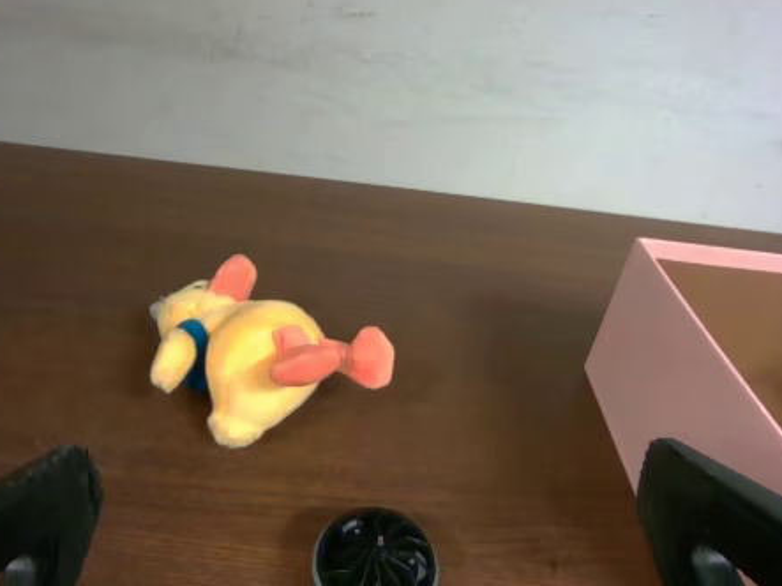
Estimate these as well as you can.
If someone viewed this photo upside down, would the yellow-orange plush toy look higher than the black round disc to them?
A: yes
B: no
B
Printing this photo line by line beginning at the top, would the yellow-orange plush toy start printing earlier than the black round disc?
A: yes
B: no
A
In a horizontally flipped copy of this photo, is the yellow-orange plush toy to the right or left of the black round disc?
A: left
B: right
B
From the camera's point of view, which way should the gripper move to get away from the yellow-orange plush toy, left or right?
A: left
B: right
B
